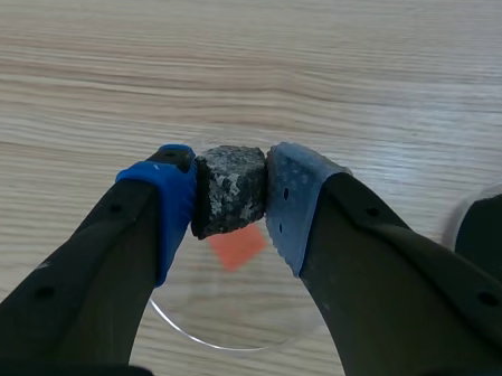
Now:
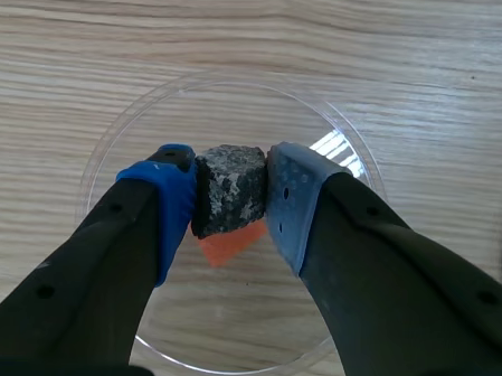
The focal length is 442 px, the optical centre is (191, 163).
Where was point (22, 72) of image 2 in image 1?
[84, 128]
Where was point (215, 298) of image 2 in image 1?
[229, 294]
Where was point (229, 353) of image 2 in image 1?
[240, 335]
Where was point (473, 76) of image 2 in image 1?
[414, 133]
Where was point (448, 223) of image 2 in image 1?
hidden
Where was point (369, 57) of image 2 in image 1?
[339, 119]
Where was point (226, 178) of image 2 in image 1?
moved
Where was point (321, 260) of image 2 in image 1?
on the gripper
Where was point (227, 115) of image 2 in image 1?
hidden
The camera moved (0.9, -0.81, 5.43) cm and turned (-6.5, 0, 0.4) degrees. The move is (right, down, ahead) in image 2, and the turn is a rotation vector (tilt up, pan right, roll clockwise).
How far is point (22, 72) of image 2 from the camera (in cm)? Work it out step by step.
Same point in image 1: (84, 128)
Lens distortion: small
Corrected for the turn = (84, 128) rotated by (6.5, 0, -0.4) degrees = (82, 78)
Disparity in x = 82 - 22 = 60 px
Pixels from centre = 82 - 191 = -109 px
Depth = (focal length * move right - pixels from centre * move ahead) / disparity = (442 * 0.9 - (-109) * 5.43) / 60 = (397.8 - (-591.87)) / 60 = 989.67 / 60 = 16.5 cm
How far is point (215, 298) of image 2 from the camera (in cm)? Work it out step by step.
Same point in image 1: (229, 294)
Lens distortion: small
Corrected for the turn = (229, 294) rotated by (6.5, 0, -0.4) degrees = (229, 241)
Disparity in y = 241 - 298 = -57 px
Pixels from centre = 241 - 163 = 78 px
Depth = (focal length * move down - pixels from centre * move ahead) / disparity = (442 * (-0.81) - 78 * 5.43) / (-57) = (-358.02 - 423.54) / (-57) = -781.56 / (-57) = 13.7 cm
